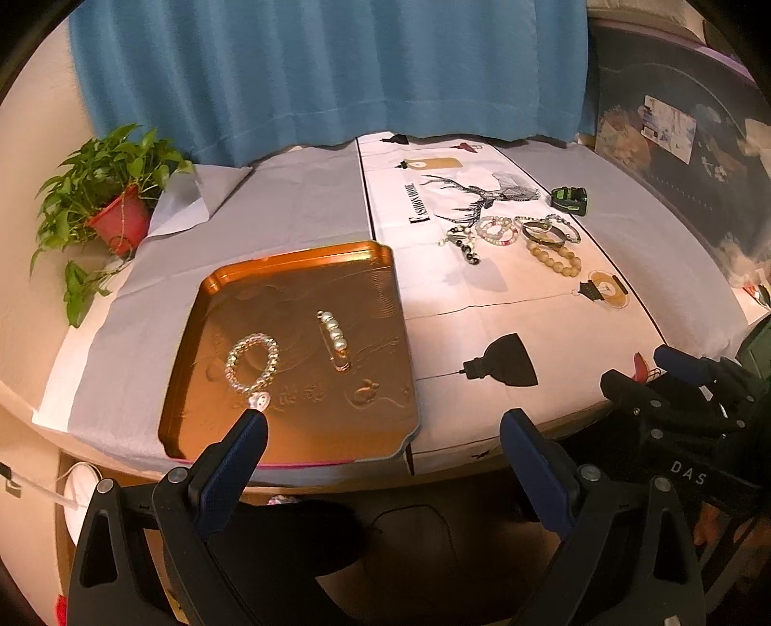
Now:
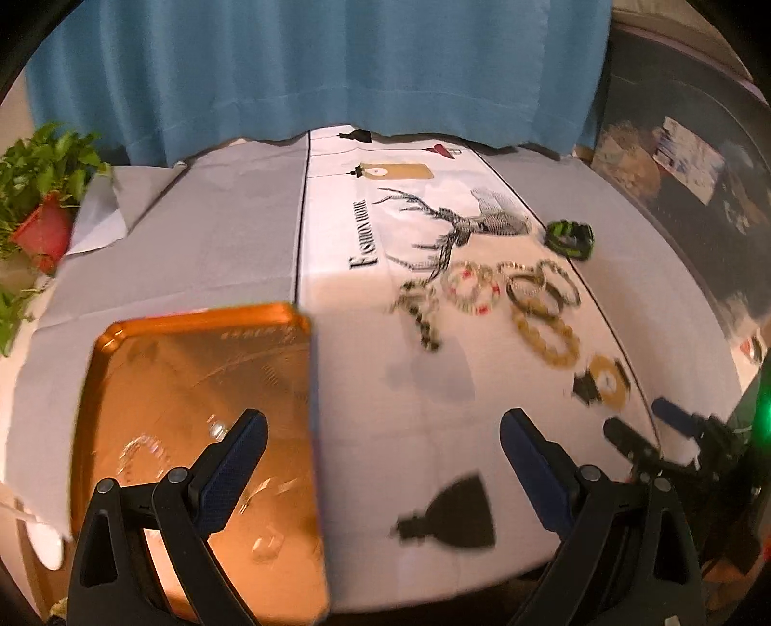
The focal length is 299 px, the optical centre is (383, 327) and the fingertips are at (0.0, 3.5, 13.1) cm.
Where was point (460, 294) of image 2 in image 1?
[490, 234]
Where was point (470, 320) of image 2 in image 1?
[498, 248]
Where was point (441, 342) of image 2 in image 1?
[479, 260]
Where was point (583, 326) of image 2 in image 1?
[584, 253]
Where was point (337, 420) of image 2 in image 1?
[414, 304]
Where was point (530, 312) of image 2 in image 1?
[540, 242]
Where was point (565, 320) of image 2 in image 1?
[568, 248]
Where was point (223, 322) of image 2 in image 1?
[322, 256]
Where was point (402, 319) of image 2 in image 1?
[452, 248]
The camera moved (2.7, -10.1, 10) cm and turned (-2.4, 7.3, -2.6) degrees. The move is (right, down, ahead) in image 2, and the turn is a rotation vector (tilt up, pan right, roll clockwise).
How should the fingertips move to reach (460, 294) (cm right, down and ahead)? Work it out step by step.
In image 1: (490, 234)
Lens distortion: too large to triangulate
Estimated depth ≈ 27.3 cm
Right of the camera ≈ 7.3 cm
Down from the camera ≈ -3.1 cm
From the fingertips = (right, down, depth) - fingertips = (7.3, -3.1, 27.3) - (0.0, 3.5, 13.1) = (7.3, -6.6, 14.2) cm
Is that point where the fingertips would close? no
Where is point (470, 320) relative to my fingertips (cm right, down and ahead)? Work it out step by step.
In image 1: (498, 248)
Lens distortion: too large to triangulate
Estimated depth ≈ 25.6 cm
Right of the camera ≈ 7.6 cm
Down from the camera ≈ -0.6 cm
From the fingertips = (right, down, depth) - fingertips = (7.6, -0.6, 25.6) - (0.0, 3.5, 13.1) = (7.6, -4.1, 12.5) cm
Is that point where the fingertips would close? no
